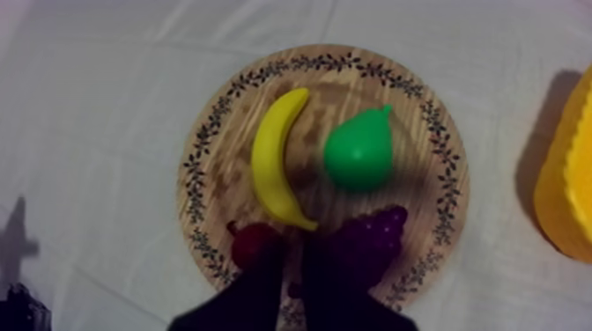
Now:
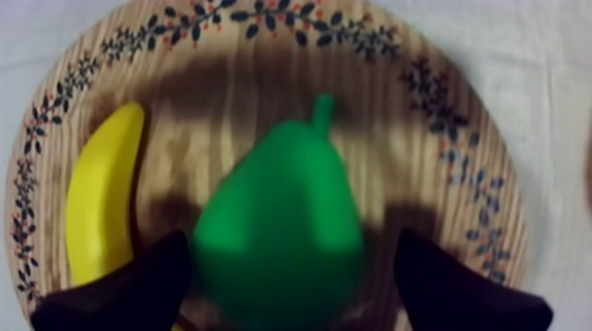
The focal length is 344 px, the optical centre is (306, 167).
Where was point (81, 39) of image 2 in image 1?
[280, 53]
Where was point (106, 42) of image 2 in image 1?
[294, 59]
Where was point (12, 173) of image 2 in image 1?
[213, 102]
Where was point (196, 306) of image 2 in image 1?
[302, 188]
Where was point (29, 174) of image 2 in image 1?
[226, 105]
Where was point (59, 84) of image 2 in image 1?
[261, 68]
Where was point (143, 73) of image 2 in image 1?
[310, 78]
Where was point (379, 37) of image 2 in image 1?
[414, 89]
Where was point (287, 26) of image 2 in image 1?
[378, 76]
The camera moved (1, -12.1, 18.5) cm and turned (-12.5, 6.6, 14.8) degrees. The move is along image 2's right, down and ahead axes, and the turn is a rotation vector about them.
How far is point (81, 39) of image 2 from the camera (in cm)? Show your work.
Match in image 1: (280, 53)
Lens distortion: too large to triangulate
Estimated depth ≈ 15.0 cm
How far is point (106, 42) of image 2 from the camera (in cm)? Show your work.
Match in image 1: (294, 59)
Lens distortion: too large to triangulate
Estimated depth ≈ 15.0 cm
